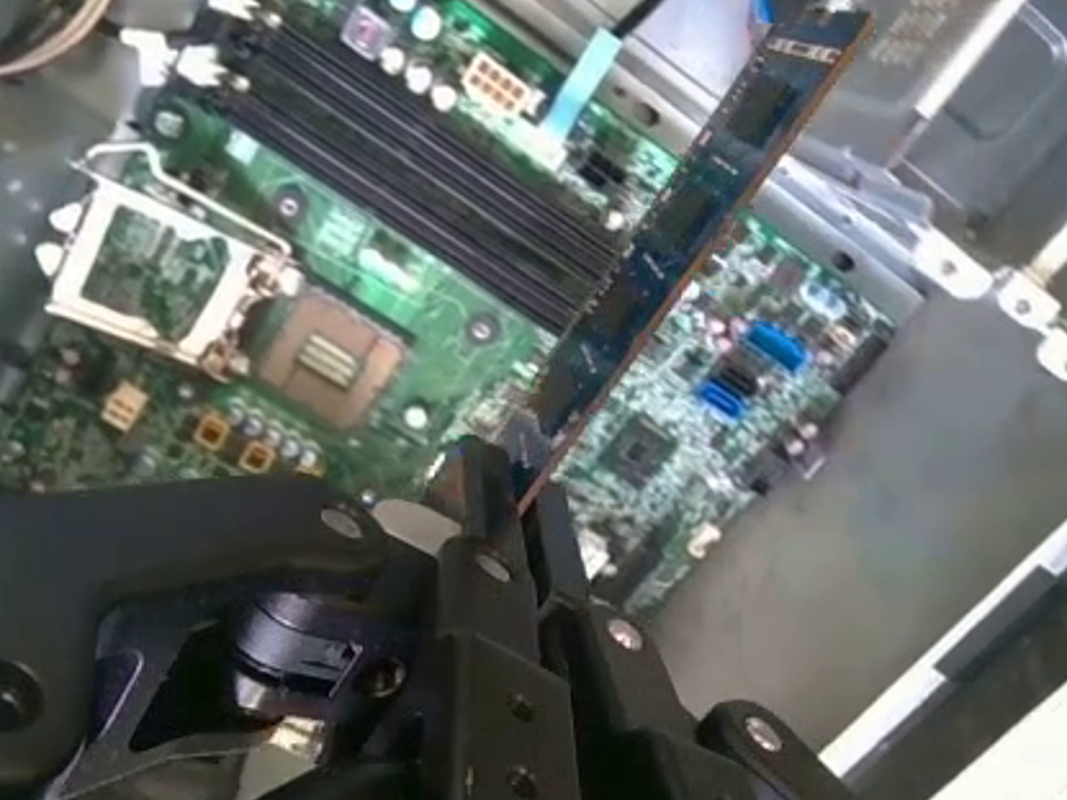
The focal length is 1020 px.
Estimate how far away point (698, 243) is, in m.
0.139
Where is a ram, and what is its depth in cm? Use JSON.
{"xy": [710, 191], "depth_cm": 14.1}
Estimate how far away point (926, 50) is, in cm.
20.4
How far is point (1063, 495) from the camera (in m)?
0.252
